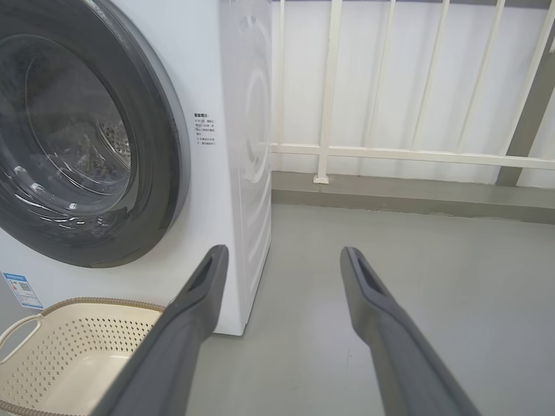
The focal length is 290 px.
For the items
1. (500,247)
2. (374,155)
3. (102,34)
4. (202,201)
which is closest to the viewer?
(102,34)

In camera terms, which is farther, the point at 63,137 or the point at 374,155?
the point at 374,155

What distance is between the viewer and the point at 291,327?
681 mm

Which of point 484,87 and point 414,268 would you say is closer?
point 414,268

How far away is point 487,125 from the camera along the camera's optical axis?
119.3cm

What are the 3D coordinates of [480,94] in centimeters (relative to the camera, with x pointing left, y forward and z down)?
(-82.3, 114.2, -46.2)

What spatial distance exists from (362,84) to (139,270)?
3.603ft

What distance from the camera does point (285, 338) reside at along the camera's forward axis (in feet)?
2.130

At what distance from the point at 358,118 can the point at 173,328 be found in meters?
1.315

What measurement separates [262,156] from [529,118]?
122.0 cm

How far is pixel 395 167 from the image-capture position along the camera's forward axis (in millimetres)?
1410

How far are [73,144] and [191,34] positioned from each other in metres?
0.329

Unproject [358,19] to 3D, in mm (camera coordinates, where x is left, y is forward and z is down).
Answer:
(-313, 1092, -734)

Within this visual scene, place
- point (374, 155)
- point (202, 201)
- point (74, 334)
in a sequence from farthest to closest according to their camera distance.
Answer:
point (374, 155) → point (74, 334) → point (202, 201)

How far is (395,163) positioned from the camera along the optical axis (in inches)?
55.08

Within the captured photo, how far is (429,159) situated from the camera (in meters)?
1.239

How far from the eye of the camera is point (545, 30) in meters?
0.997

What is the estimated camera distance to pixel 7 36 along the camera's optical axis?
389mm

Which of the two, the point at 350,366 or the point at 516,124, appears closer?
the point at 350,366

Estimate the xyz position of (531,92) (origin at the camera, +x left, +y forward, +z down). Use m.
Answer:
(-1.024, 1.121, -0.466)

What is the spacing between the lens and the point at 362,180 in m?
1.415

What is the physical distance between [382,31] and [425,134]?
0.462m

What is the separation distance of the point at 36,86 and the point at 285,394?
0.718 meters
